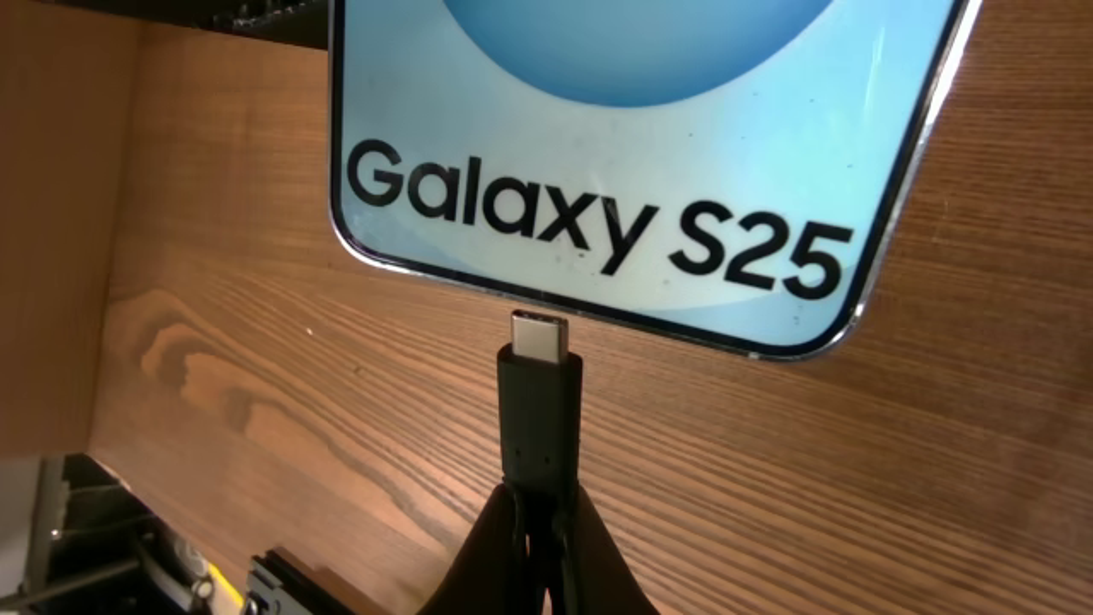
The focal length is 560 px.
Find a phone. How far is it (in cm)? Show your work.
Location: (632, 137)
Edge pixels: (330, 180), (911, 180)
Apparent size = 911 - 330 = 581 px
Physical size ≈ 7.0 cm
Distance = focal length · physical size / apparent size = 560 · 7.0 / 581 = 6.7 cm
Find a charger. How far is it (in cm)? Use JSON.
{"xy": [542, 410], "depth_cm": 8.5}
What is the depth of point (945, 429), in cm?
24.0
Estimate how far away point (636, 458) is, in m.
0.314
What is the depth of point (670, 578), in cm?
30.1
